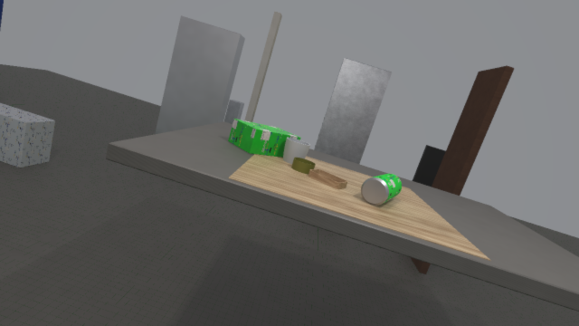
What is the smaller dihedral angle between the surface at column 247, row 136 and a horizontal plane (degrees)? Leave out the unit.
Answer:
90
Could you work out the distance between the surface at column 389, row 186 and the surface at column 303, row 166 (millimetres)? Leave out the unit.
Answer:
185
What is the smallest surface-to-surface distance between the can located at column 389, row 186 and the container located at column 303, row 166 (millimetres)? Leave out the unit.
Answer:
122
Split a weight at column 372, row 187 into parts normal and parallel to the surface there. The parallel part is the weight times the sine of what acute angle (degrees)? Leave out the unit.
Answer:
90
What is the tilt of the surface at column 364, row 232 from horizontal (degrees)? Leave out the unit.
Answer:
90
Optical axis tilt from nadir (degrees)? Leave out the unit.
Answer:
79
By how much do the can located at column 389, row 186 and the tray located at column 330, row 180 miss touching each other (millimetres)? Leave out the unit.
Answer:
43
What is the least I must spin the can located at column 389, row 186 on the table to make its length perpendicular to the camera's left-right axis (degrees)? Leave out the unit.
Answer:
28
